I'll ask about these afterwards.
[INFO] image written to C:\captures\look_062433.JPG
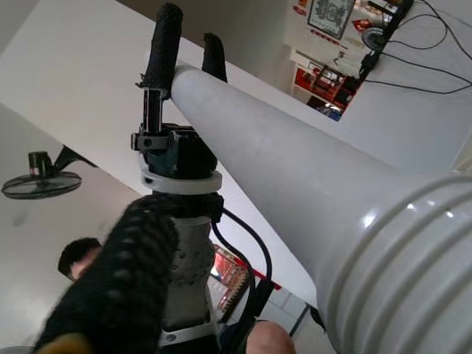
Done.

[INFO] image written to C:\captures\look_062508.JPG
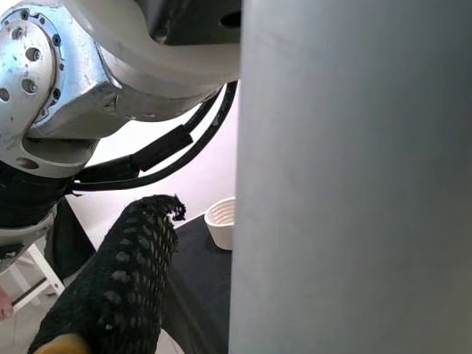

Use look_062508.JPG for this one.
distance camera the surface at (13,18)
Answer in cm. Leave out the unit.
13.6
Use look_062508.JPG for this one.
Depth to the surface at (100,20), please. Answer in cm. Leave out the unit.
8.2
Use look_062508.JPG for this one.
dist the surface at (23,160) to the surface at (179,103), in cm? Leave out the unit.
8.2
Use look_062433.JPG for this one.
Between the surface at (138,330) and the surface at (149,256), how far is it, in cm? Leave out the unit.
1.7
